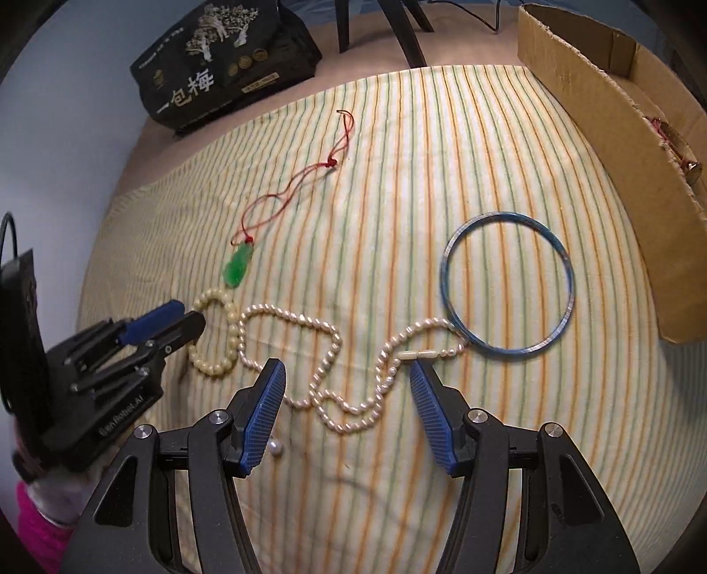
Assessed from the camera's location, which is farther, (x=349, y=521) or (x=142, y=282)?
(x=142, y=282)

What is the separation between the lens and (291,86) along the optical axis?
23.0 cm

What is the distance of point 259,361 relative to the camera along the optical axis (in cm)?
14.7

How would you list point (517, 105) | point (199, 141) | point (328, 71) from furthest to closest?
point (199, 141) → point (328, 71) → point (517, 105)

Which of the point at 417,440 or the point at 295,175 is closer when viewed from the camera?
the point at 417,440

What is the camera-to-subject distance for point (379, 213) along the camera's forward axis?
0.144 m

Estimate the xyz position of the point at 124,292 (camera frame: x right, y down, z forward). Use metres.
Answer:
(-0.254, -0.002, 0.233)

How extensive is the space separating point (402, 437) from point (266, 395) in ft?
0.216

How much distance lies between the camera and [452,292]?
0.121 metres

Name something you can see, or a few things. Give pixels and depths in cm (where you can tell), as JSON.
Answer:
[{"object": "bead bracelet", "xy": [214, 336]}, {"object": "pearl stud", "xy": [276, 447], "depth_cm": 12.9}, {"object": "cardboard box", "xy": [619, 133]}, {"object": "blue bangle", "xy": [507, 283]}, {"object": "coiled pearl necklace", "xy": [332, 353]}]

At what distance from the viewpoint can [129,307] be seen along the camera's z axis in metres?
0.220

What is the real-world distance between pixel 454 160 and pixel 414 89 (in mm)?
86

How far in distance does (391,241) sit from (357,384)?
7.4cm

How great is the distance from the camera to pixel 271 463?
0.129 metres

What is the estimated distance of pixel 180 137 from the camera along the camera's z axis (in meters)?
0.293

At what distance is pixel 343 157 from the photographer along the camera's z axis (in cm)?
16.5

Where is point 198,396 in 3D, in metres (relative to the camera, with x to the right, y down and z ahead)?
(-0.104, 0.072, 0.159)

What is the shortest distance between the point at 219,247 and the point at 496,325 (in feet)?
0.608
